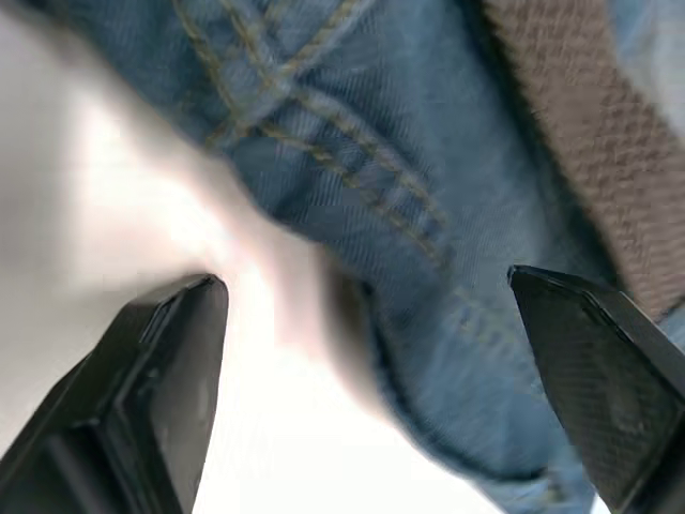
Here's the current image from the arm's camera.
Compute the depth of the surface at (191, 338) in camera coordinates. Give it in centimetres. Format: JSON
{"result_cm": 7.3}

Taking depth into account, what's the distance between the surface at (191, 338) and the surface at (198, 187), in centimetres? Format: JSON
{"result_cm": 3.5}

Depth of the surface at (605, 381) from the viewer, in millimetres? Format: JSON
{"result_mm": 68}

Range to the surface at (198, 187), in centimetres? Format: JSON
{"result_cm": 9.1}

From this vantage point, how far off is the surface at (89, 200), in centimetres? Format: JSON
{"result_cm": 8.3}

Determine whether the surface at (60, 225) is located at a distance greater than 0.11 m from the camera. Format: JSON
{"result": false}

